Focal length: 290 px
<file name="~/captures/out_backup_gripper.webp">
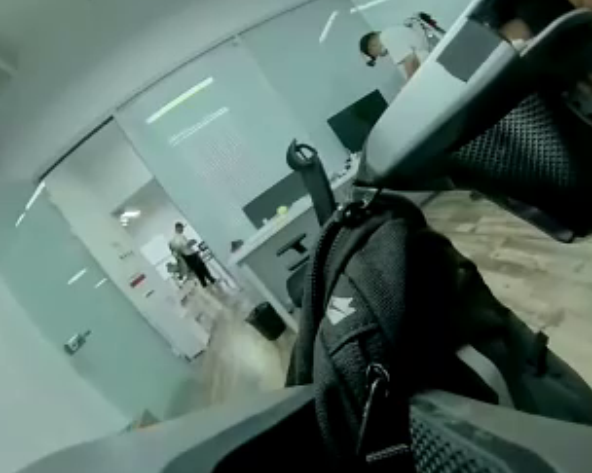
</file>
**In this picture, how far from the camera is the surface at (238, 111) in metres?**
2.93

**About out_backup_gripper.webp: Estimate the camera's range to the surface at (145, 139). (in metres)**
2.76

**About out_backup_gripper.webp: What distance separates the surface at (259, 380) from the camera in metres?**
2.21

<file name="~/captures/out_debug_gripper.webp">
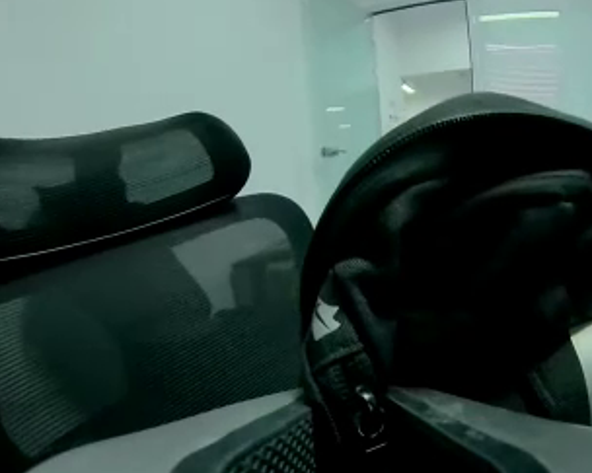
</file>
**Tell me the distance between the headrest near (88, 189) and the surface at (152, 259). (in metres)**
0.12

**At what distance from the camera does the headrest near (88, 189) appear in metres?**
0.34

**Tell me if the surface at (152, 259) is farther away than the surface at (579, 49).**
no

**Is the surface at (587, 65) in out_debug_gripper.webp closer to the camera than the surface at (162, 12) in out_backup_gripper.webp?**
yes

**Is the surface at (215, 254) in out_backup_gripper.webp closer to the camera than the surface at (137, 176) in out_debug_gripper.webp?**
no

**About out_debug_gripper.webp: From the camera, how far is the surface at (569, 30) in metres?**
1.64

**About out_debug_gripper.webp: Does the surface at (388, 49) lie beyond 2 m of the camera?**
yes

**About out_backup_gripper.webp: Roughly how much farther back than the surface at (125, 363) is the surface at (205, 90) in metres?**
0.57

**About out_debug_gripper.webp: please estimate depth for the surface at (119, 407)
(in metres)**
0.26

